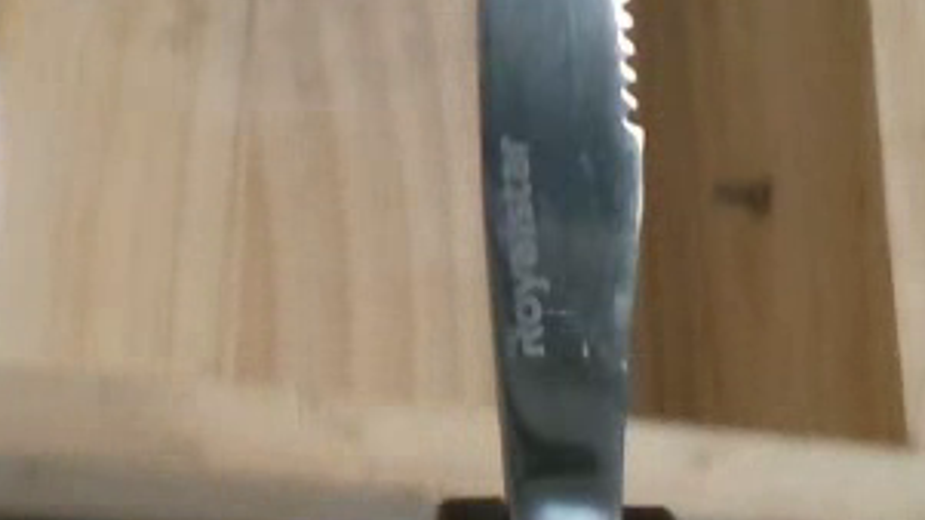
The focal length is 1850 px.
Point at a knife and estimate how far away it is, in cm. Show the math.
Position in the image: (560, 109)
Edge pixels: (480, 87), (631, 82)
Size in pixels = sqrt((631 - 480)**2 + (87 - 82)**2) = 151 px
Physical size ~ 1.4 cm
Depth = focal length * physical size / size in pixels = 1850 * 1.4 / 151 = 17.2 cm
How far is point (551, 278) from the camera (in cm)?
17.4
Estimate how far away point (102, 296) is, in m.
0.398
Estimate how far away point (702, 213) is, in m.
0.406
